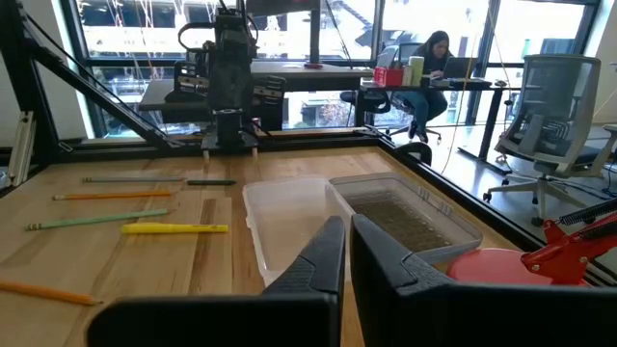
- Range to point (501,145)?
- 7.3 feet.
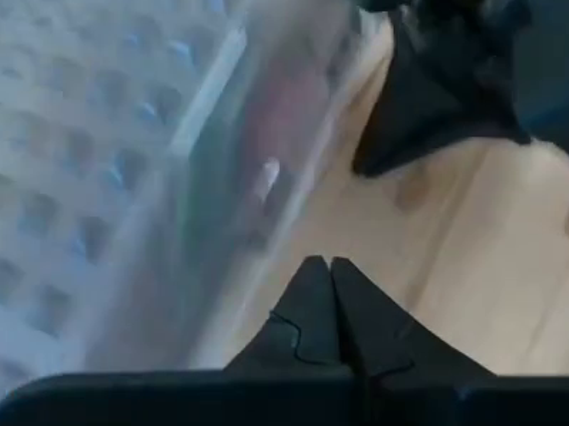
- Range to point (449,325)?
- 0.9 feet.
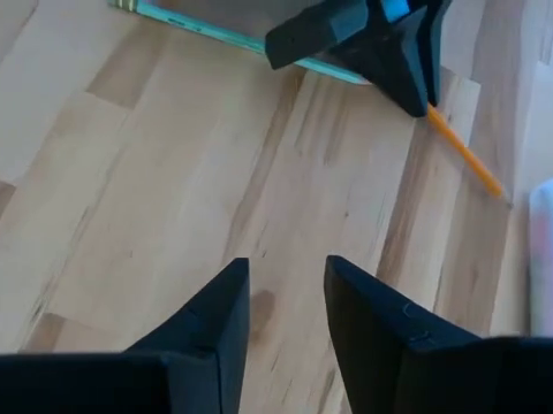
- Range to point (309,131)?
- 0.8 feet.
